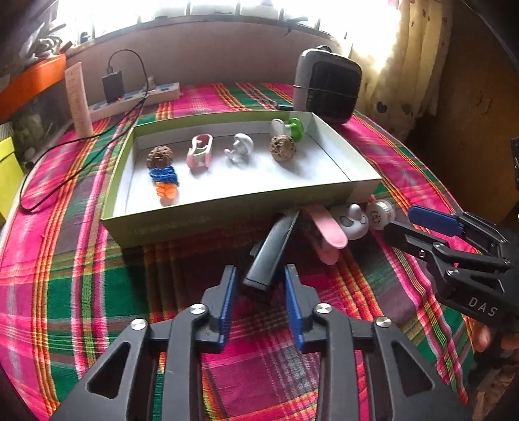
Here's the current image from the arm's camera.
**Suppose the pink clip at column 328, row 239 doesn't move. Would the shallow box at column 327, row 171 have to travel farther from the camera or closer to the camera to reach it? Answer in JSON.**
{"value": "closer"}

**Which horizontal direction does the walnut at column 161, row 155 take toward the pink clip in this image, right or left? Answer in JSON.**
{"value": "right"}

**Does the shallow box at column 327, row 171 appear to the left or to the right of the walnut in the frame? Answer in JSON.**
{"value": "right"}

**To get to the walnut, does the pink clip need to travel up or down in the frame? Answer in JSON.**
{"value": "up"}

